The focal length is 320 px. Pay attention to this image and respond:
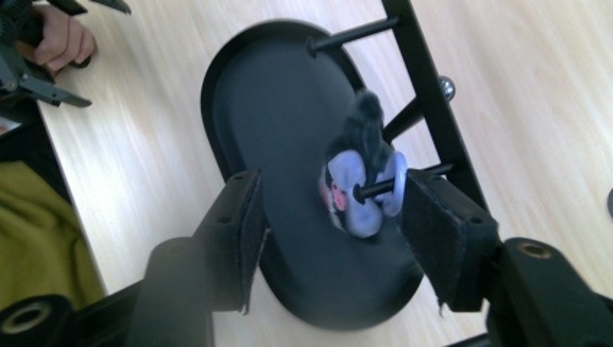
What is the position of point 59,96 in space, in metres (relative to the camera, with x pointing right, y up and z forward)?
(-0.175, 0.055, 0.221)

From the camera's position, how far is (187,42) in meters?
0.33

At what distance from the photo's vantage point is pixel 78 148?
328mm

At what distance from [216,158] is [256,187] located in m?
0.23

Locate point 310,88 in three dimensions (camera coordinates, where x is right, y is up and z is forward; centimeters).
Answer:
(0.4, 8.5, 31.8)

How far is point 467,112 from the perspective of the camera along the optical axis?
311 mm

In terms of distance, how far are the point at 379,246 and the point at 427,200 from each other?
0.23 metres

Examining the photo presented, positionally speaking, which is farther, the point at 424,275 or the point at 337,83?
the point at 337,83

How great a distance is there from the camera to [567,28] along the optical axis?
12.18 inches

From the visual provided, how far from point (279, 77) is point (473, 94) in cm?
19.5

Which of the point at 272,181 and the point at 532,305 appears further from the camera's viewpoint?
the point at 272,181

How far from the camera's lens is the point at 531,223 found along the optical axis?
0.30 metres

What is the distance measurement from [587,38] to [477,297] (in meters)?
0.37

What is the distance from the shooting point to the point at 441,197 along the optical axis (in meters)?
0.08

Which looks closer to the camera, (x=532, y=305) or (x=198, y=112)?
(x=532, y=305)

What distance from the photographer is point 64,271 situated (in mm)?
362

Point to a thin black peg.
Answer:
(376, 190)

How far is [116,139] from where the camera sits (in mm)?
326
